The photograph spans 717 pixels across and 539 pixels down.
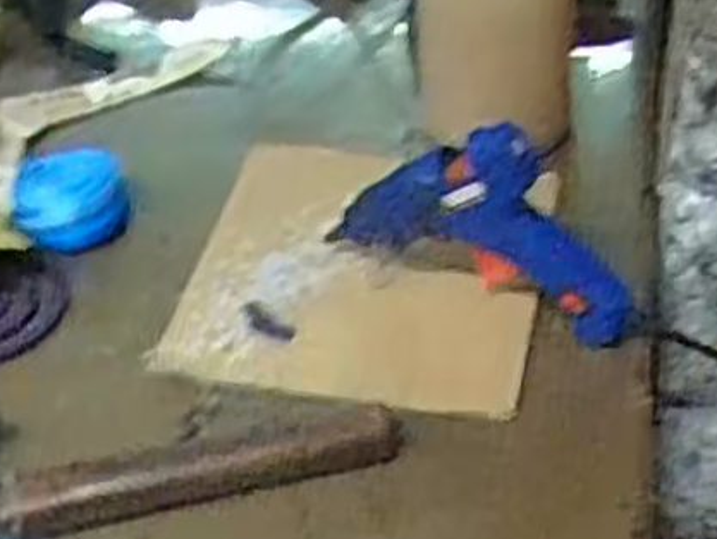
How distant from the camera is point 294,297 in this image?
56.2 cm

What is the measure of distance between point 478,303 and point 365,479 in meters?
0.12

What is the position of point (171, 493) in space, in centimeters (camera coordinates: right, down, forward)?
(-7.2, 8.6, 47.8)

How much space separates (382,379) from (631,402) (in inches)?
4.17

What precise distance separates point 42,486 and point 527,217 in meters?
0.22

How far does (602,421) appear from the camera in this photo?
20.03 inches

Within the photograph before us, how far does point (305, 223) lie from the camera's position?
60.1 cm

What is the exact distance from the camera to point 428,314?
1.833 ft

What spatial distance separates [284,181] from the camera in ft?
2.01

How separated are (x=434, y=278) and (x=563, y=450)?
0.11m

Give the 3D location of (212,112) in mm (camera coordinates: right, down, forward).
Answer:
(-78, -83, 688)

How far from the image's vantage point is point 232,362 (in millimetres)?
541

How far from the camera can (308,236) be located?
1.956ft

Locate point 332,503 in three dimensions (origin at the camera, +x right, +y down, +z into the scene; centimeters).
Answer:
(-1.0, 9.0, 47.4)

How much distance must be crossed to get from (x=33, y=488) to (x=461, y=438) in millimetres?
166

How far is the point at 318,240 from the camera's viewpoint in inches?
23.38

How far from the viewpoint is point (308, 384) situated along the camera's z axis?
524 mm
